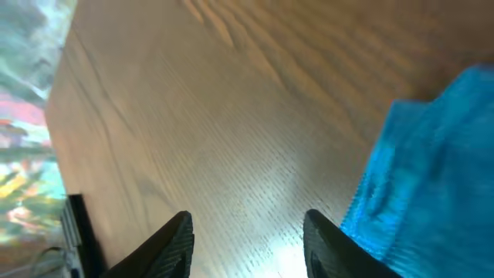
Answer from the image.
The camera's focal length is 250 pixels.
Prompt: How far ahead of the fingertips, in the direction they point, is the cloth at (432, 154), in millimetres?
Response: 52

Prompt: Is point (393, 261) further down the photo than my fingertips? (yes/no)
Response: Yes.

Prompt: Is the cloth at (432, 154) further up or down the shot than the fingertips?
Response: Up.

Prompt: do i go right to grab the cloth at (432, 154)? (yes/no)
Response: Yes.

